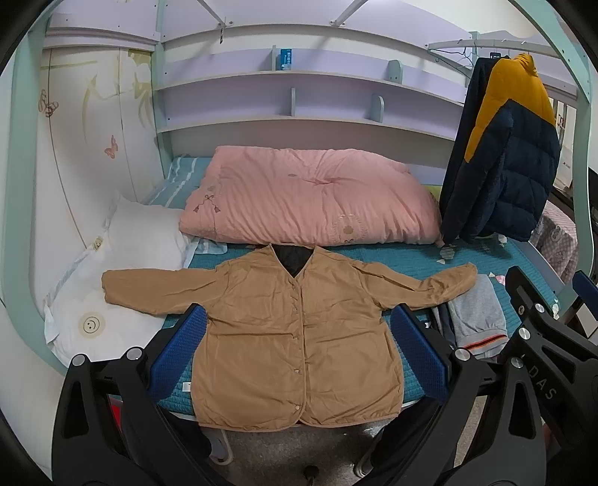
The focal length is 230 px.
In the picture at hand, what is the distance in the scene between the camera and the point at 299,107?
3.356ft

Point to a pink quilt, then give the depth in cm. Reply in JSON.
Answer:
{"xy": [310, 194], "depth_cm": 74.8}

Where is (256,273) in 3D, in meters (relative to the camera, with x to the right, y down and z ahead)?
(-0.128, 0.094, 0.669)

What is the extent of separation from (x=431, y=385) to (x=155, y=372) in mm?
104

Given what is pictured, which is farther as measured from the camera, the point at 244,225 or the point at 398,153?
the point at 398,153

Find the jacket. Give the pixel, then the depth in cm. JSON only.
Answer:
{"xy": [299, 337], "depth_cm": 50.8}

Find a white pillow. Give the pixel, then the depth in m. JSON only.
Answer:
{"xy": [142, 239], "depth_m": 0.638}

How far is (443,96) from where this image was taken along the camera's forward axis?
0.996 m

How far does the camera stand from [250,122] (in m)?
1.033

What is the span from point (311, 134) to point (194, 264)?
850 mm

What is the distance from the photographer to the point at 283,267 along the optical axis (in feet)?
2.271

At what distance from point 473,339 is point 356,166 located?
0.714 m

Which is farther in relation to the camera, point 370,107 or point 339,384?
point 370,107

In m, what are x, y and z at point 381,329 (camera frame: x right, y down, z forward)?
(0.204, 0.220, 0.515)

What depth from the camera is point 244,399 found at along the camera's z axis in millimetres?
372

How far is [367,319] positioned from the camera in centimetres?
54.0

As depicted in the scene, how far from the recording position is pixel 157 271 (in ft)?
1.915

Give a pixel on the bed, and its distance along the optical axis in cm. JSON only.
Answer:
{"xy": [486, 262], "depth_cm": 75.5}

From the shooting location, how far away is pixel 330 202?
74.0 cm

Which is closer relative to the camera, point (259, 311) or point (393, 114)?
point (259, 311)

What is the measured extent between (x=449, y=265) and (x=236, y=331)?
0.777 meters
